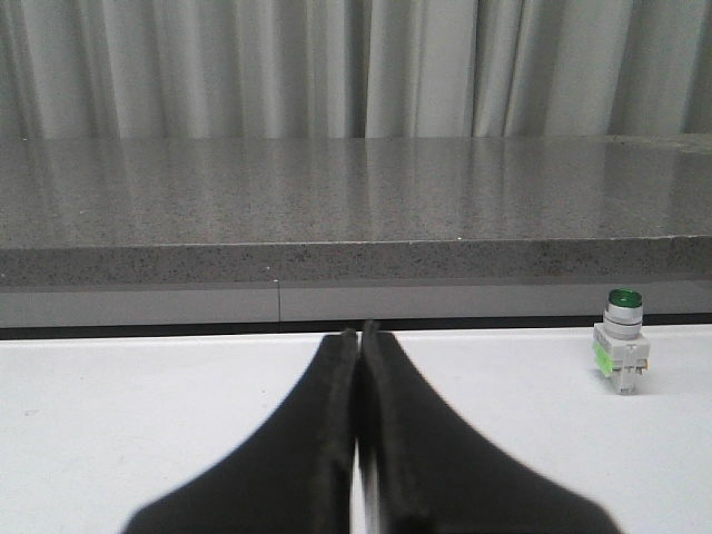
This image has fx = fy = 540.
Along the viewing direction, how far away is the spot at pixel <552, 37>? 1.096 m
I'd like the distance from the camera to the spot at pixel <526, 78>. 1.082 m
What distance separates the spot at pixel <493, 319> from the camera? 0.560 m
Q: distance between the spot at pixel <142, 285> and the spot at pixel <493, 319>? 0.349 m
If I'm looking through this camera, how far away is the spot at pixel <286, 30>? 1.054 m
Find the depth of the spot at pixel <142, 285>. 0.526 m
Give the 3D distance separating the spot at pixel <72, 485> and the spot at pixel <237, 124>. 0.874 m
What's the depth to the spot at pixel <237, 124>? 1.134 m
